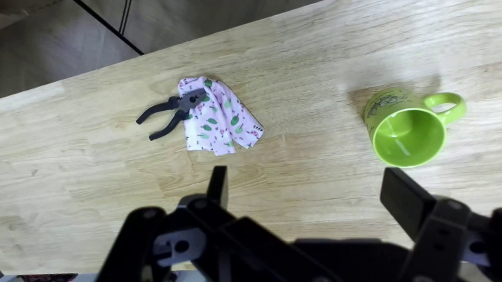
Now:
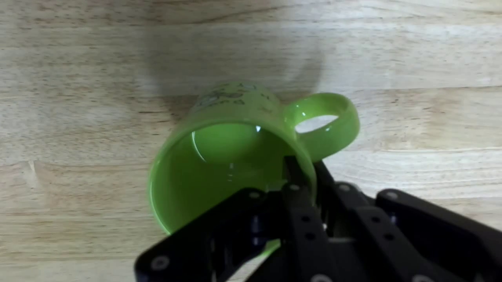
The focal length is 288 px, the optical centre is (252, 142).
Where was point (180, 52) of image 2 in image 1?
[358, 69]
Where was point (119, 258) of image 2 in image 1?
[323, 182]
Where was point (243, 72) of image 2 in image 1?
[391, 72]
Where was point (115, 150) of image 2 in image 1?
[323, 123]
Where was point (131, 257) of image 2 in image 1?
[330, 181]
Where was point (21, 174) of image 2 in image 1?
[278, 141]
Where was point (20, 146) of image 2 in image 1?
[278, 127]
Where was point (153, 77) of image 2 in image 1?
[344, 83]
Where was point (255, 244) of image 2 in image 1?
on the gripper
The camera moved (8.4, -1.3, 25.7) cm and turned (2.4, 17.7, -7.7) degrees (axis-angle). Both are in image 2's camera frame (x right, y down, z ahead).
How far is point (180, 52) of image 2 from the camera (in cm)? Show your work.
Match in image 1: (358, 69)
Lens distortion: small
Corrected for the turn = (358, 69) rotated by (-2.4, -17.7, 7.7) degrees = (272, 94)
Parallax in x = 272 − 180 = 92 px
Pixels from centre = 272 − 252 = 20 px
Depth = (focal length × move right − pixels from centre × move ahead) ÷ parallax = (288 × 8.4 − 20 × 25.7) ÷ 92 = (2419.2 − 514) ÷ 92 = 1905.2 ÷ 92 = 20.7 cm
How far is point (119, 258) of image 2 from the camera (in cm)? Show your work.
Match in image 1: (323, 182)
Lens distortion: small
Corrected for the turn = (323, 182) rotated by (-2.4, -17.7, 7.7) degrees = (226, 196)
Parallax in x = 226 − 119 = 107 px
Pixels from centre = 226 − 252 = -26 px
Depth = (focal length × move right − pixels from centre × move ahead) ÷ parallax = (288 × 8.4 − (-26) × 25.7) ÷ 107 = (2419.2 − (-668.2)) ÷ 107 = 3087.4 ÷ 107 = 28.9 cm
